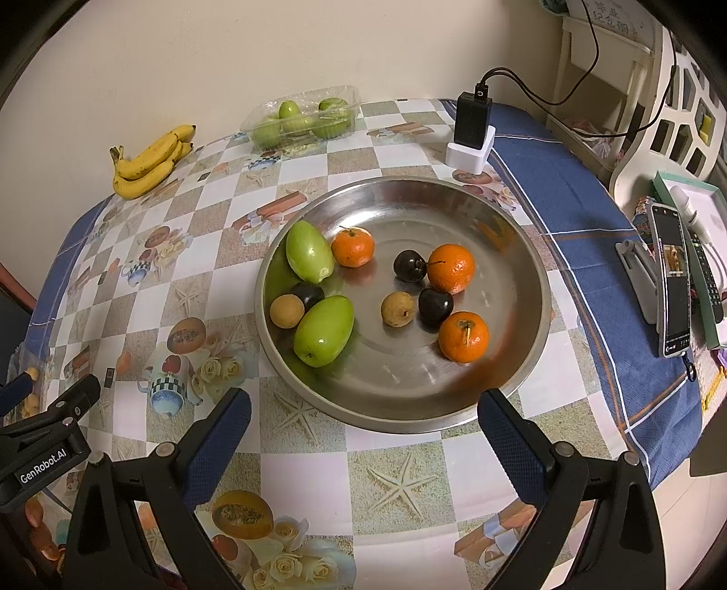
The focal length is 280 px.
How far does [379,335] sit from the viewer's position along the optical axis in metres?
0.22

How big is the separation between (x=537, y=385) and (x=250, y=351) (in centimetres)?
23.5

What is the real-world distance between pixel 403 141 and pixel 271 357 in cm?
34.5

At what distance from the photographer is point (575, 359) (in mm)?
183

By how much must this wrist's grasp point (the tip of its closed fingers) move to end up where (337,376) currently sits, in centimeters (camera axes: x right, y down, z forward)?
(-1.9, 1.1, 7.2)

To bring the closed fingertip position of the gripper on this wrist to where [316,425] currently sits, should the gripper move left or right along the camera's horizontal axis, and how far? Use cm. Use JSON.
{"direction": "left", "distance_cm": 3.4}

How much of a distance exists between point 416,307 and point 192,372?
207 mm

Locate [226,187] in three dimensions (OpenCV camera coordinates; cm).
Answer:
(-19.7, -18.1, 34.1)

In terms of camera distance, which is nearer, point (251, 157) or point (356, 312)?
point (356, 312)

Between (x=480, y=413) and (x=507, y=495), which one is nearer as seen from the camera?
(x=480, y=413)

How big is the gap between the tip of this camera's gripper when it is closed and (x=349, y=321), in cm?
7.8

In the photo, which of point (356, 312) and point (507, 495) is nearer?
point (507, 495)

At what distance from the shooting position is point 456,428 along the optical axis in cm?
17.6

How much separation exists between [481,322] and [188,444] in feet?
0.60

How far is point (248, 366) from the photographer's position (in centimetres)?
21.5

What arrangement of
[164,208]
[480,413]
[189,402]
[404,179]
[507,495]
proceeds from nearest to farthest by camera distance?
[480,413] < [507,495] < [189,402] < [404,179] < [164,208]

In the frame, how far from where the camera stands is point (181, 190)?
36.5cm

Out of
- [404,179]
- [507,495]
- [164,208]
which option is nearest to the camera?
[507,495]

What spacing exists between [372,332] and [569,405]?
174 mm

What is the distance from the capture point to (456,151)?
0.29 meters

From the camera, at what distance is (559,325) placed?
0.20 metres

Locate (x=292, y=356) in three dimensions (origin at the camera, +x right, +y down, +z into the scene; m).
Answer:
(-0.050, 0.031, 0.192)

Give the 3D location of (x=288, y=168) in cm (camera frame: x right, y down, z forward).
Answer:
(-10.2, -19.9, 33.9)

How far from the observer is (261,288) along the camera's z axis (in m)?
0.21

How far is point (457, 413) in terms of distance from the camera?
15.2cm

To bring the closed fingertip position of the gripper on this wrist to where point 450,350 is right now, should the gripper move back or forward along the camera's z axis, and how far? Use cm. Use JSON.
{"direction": "forward", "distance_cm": 5.2}

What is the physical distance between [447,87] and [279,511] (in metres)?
0.68
